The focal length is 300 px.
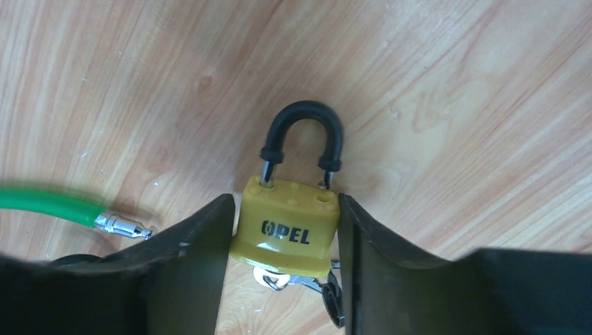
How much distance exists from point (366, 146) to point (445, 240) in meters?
0.067

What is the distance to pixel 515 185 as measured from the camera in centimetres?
13.5

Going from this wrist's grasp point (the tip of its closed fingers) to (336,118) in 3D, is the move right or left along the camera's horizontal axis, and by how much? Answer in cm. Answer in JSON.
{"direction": "right", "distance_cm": 2.5}

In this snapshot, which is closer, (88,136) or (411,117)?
(411,117)

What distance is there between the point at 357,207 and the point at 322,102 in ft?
0.155

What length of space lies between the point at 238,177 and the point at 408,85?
0.294 feet

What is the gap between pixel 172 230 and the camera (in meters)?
0.094

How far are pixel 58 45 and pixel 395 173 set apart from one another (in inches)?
6.46

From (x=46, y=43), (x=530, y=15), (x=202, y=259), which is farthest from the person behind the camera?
(x=46, y=43)

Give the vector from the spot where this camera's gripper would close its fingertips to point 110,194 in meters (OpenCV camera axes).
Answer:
(-0.097, -0.002, 0.019)

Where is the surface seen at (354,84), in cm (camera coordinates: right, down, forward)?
(2.6, -3.4, 12.5)

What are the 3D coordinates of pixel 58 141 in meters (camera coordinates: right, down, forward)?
(-0.123, -0.013, 0.156)

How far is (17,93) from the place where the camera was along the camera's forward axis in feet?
0.481

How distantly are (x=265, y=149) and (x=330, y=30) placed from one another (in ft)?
0.180

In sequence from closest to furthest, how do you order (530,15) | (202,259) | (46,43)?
1. (202,259)
2. (530,15)
3. (46,43)

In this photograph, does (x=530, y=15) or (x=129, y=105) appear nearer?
(x=530, y=15)

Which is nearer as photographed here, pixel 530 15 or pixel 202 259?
pixel 202 259

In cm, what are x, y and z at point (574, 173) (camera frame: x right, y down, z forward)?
(12.3, 0.3, 13.0)

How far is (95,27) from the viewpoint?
5.01 inches

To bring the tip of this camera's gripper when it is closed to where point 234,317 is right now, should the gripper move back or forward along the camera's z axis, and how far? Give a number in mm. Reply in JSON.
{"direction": "forward", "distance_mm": 54}

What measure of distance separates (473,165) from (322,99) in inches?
2.92

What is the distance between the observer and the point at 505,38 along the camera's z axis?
110mm

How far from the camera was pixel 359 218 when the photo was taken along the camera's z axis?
0.349 ft

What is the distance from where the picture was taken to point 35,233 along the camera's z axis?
0.625 ft

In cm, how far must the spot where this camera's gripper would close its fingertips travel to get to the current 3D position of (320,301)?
7.9

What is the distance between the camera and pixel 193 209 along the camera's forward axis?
16.5 centimetres

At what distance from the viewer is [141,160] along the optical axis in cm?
15.5
